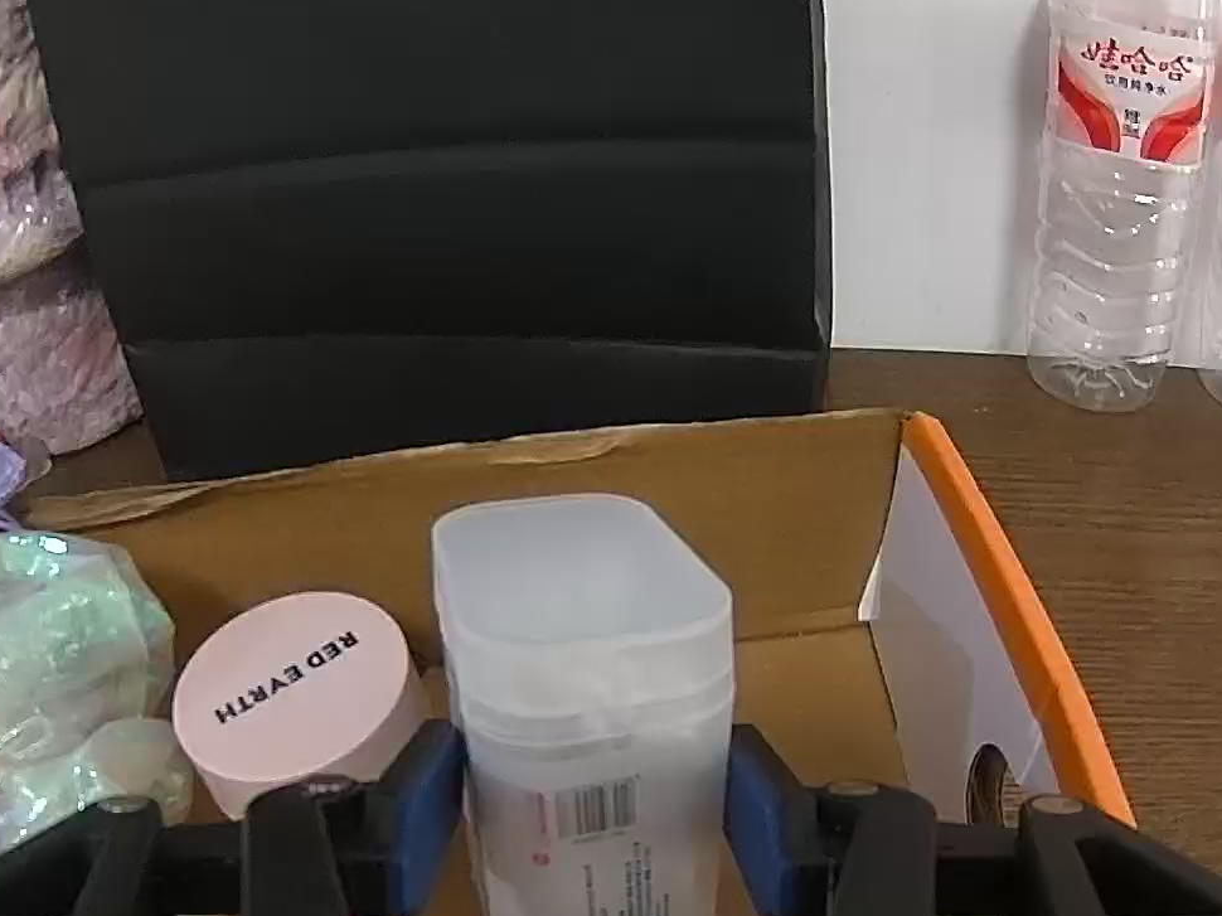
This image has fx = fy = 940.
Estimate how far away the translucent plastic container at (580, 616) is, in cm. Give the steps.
True size ~ 3.5 cm
Edges: (470, 761), (727, 736)
Apparent size = sqrt((727 - 470)**2 + (761 - 736)**2) = 258 px
Depth = focal length * true size / apparent size = 940 * 3.5 / 258 = 12.8 cm
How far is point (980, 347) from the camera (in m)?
0.38
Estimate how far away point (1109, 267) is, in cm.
29.4
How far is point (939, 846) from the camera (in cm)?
9.1
